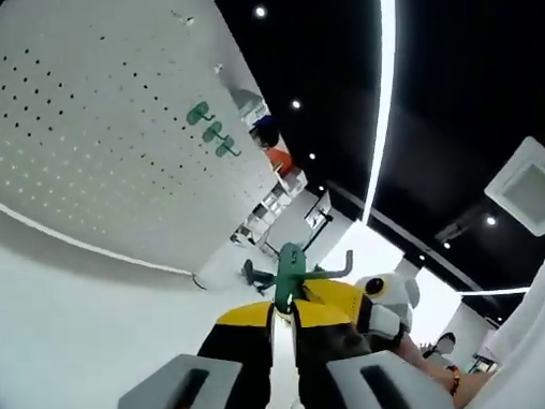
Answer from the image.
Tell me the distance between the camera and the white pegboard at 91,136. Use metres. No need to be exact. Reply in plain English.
Approximately 0.23 metres.
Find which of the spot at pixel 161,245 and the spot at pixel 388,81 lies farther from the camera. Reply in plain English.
The spot at pixel 388,81 is more distant.
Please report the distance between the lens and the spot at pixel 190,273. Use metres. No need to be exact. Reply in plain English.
I'd estimate 0.60 metres.
